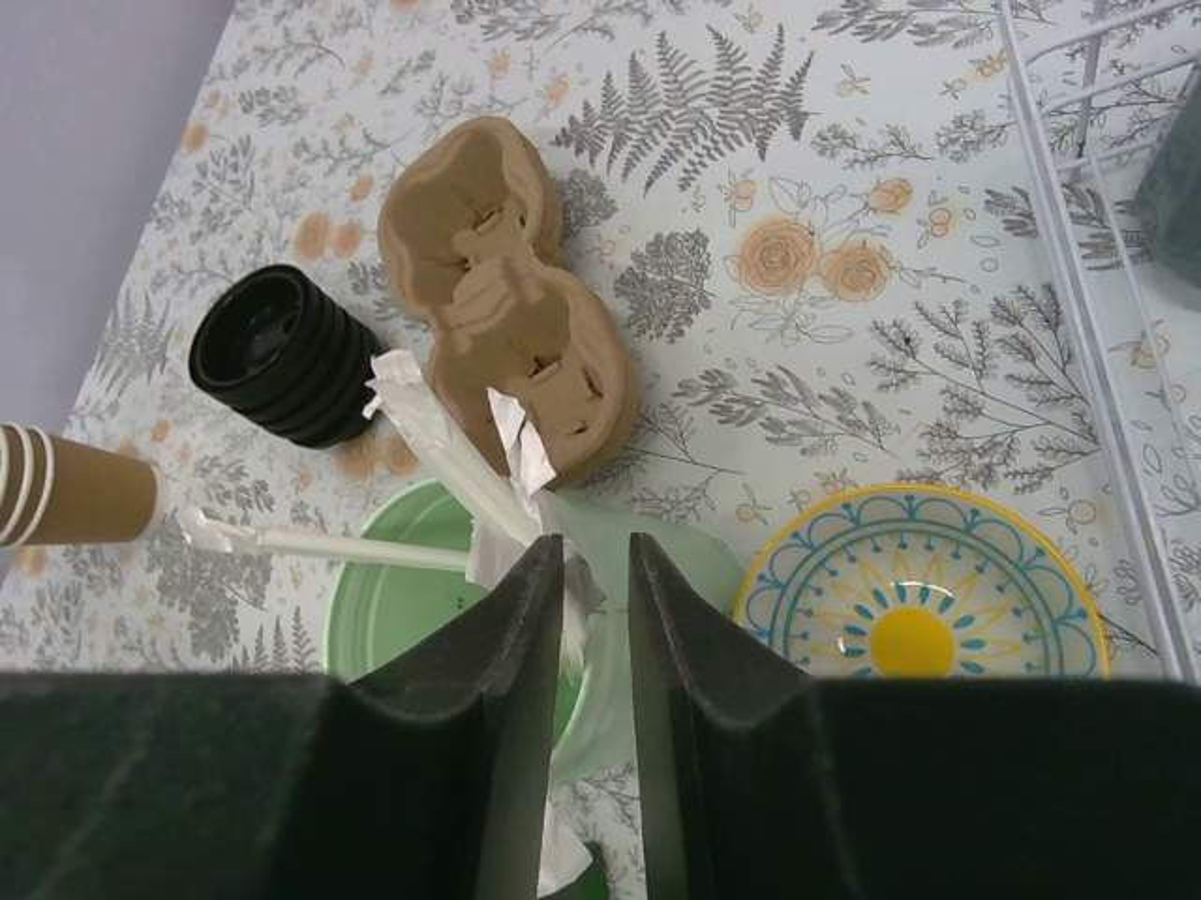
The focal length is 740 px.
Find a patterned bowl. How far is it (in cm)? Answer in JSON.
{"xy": [894, 580], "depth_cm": 29.9}
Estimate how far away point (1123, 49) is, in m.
0.305
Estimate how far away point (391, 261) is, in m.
0.411
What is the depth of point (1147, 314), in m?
0.280
